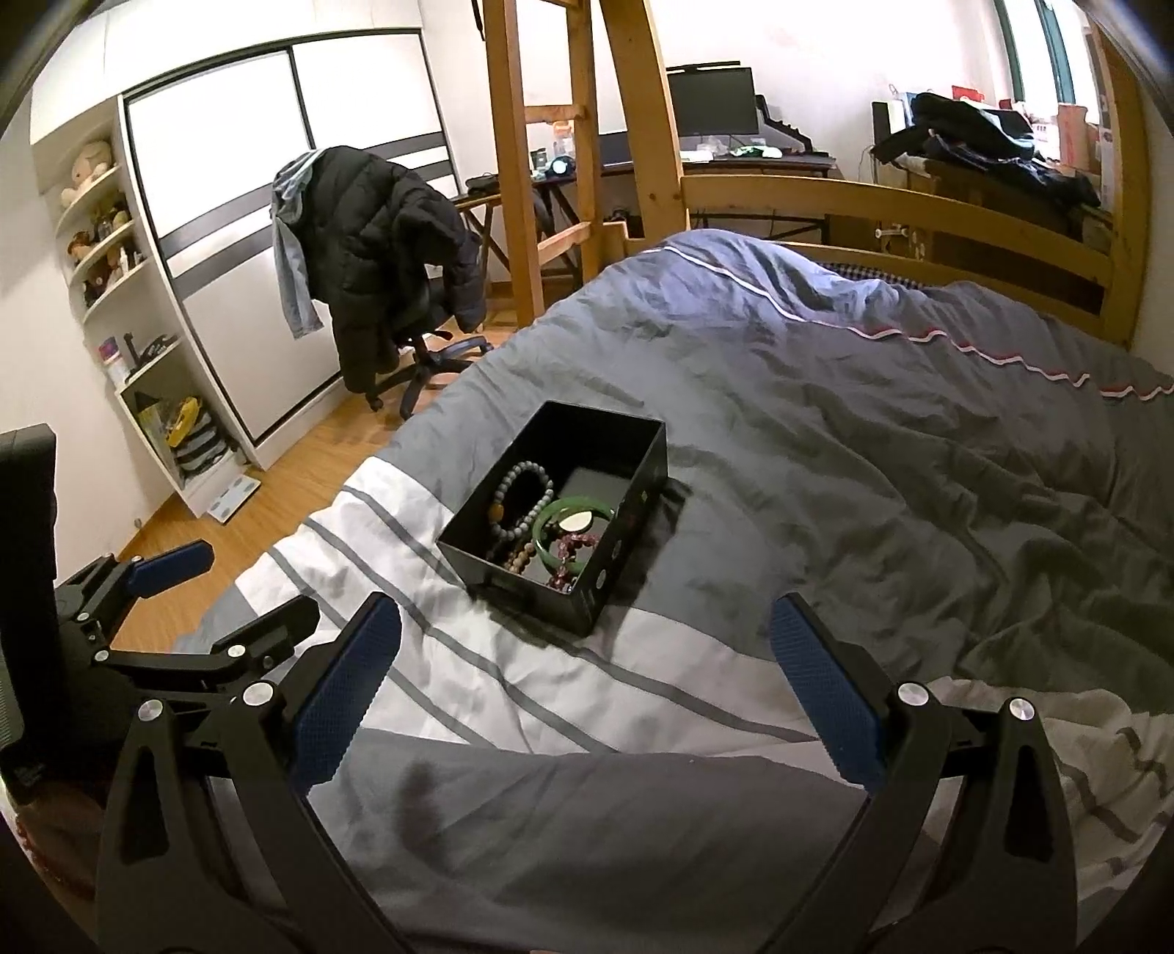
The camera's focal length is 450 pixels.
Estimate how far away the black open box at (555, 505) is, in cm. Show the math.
Physical size ~ 13.3 cm
Opposite edges: (488, 471), (633, 546)
Size in the image = sqrt((633 - 488)**2 + (546 - 471)**2) = 163 px
Distance from the camera = focal length * physical size / size in the image = 450 * 13.3 / 163 = 36.7 cm
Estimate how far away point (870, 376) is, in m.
0.44
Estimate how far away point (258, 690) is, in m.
0.06
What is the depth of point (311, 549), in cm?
34.3
